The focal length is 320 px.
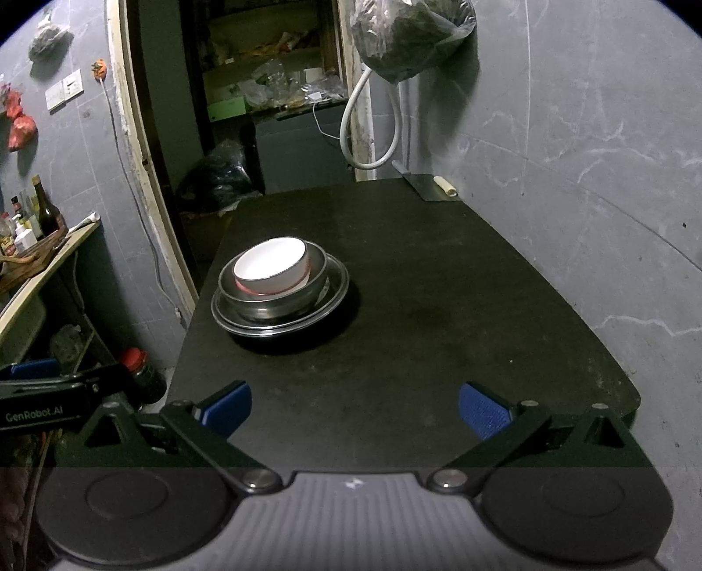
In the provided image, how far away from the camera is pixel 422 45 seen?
0.432 metres

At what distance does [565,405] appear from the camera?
0.253m

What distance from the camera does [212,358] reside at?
0.342 m

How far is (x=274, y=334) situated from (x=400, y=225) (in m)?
0.335

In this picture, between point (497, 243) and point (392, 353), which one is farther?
point (497, 243)

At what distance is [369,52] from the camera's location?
0.511 metres

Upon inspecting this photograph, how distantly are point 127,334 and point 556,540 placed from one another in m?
1.558

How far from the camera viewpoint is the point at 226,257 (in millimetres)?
523

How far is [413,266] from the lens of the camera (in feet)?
1.487

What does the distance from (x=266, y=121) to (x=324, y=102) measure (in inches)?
10.48

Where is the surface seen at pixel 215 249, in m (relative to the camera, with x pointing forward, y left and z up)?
(1.930, 0.909, 0.360)

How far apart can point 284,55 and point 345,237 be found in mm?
1938

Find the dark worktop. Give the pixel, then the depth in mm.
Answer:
[439, 308], 380 mm

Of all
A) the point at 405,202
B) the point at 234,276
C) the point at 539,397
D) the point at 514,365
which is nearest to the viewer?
the point at 539,397

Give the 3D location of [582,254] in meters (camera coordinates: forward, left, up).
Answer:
(0.328, -0.277, 0.062)

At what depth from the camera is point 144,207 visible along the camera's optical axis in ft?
2.986

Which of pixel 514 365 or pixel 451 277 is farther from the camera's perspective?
pixel 451 277

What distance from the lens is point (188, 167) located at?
5.757 feet

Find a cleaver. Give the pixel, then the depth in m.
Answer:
(432, 187), 0.691 m
